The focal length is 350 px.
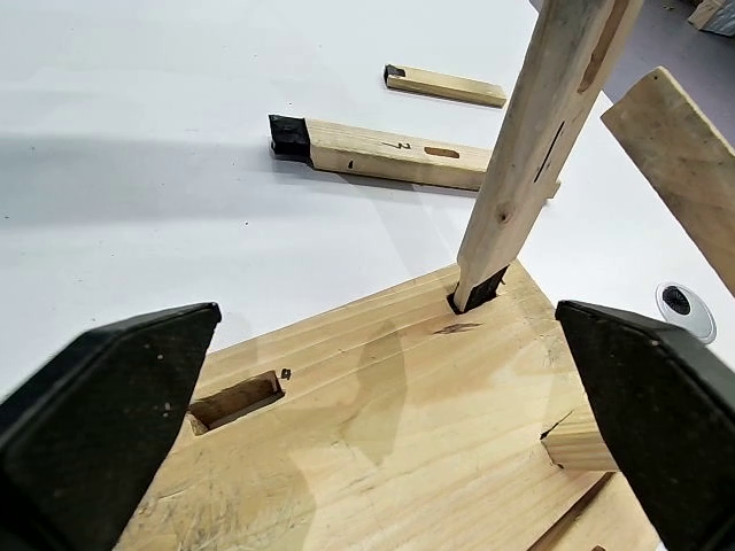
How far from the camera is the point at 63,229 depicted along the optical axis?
0.628ft

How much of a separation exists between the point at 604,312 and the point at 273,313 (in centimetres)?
16.3

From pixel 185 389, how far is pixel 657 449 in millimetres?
98

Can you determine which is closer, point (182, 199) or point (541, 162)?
point (541, 162)

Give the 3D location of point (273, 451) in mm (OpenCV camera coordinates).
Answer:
(-42, 64, 141)

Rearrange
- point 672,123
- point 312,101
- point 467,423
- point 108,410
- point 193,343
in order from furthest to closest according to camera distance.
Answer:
point 312,101 → point 467,423 → point 672,123 → point 193,343 → point 108,410

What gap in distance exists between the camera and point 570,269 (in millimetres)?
282

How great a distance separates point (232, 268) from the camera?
0.674 ft

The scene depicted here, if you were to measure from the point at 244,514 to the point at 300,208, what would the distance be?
17.9 centimetres

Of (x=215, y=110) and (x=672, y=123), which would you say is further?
(x=215, y=110)

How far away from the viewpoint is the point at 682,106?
12.2cm

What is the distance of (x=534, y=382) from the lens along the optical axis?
0.192 metres

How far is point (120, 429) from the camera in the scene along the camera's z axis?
0.063 meters

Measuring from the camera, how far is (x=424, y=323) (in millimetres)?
194

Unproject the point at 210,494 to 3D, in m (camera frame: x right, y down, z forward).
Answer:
(-0.062, 0.074, 0.129)

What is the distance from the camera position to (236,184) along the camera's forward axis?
23.6 centimetres

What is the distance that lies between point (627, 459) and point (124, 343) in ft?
0.331

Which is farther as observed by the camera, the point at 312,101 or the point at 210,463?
the point at 312,101

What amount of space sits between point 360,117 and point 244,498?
295mm

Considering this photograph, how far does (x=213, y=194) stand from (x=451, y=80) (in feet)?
0.897

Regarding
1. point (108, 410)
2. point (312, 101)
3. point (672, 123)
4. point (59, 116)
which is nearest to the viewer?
point (108, 410)

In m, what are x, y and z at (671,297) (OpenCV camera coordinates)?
(0.249, 0.004, 0.296)

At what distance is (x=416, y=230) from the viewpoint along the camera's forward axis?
25.8 cm
